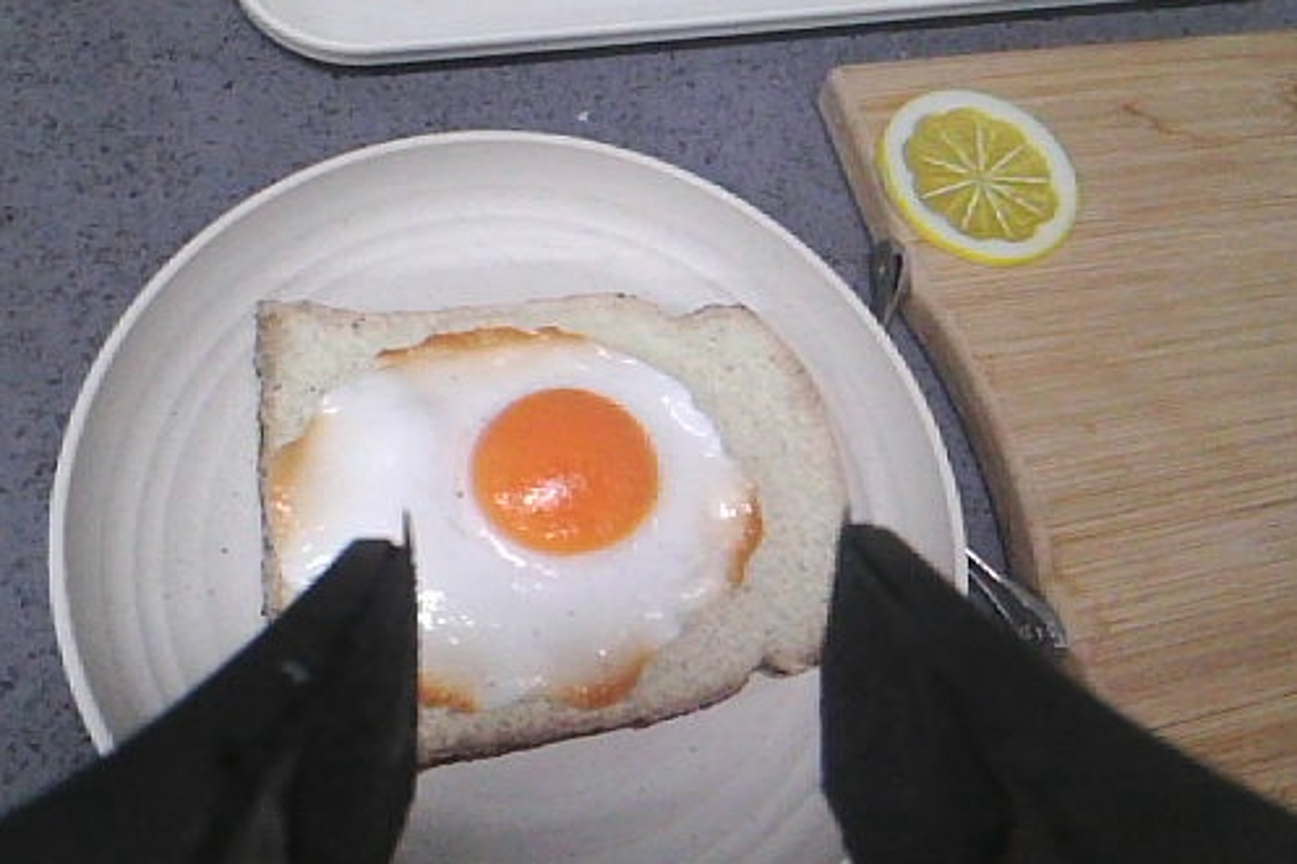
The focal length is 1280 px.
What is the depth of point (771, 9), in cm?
39.8
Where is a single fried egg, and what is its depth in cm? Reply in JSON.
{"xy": [525, 502], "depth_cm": 27.7}
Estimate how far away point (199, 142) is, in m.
0.339
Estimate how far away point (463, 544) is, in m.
0.271
